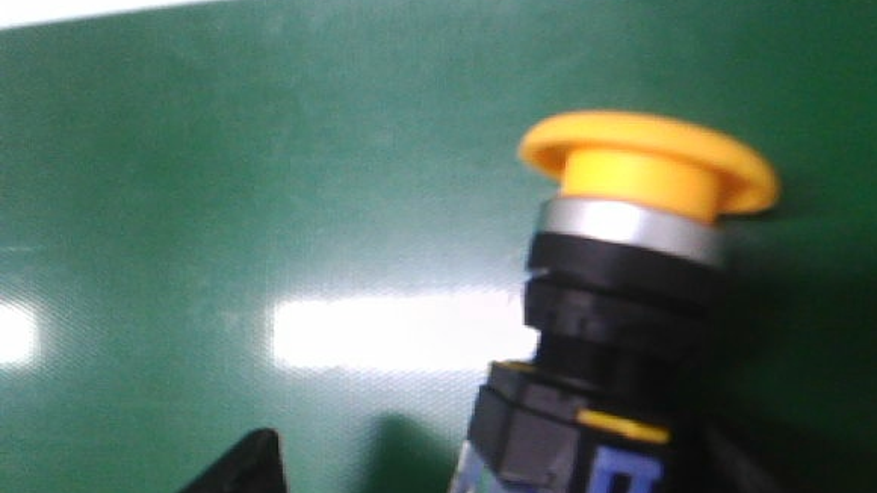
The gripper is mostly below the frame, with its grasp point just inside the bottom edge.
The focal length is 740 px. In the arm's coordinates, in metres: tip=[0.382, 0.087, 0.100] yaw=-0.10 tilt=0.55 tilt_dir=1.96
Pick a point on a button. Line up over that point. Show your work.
Button: at (605, 416)
Spot straight below the gripper: (498, 481)
Gap right in the picture ≈ 0.020 m
Gap up in the picture ≈ 0.011 m
Picture right, in the arm's axes = (cos(yaw), sin(yaw)) = (cos(-0.10), sin(-0.10)) = (0.995, -0.100)
Picture up, in the arm's axes = (-sin(yaw), cos(yaw)) = (0.100, 0.995)
Move = gap right × picture right + gap up × picture up = 0.020 × (0.995, -0.100) + 0.011 × (0.100, 0.995) = (0.021, 0.009) m
Goal = tip + move = (0.382, 0.087) + (0.021, 0.009) = (0.403, 0.096) m
Length of the move = √(0.021² + 0.009²) = 0.023 m
Lined up already (within 0.02 m)? 0.023 ≥ 0.02, so no
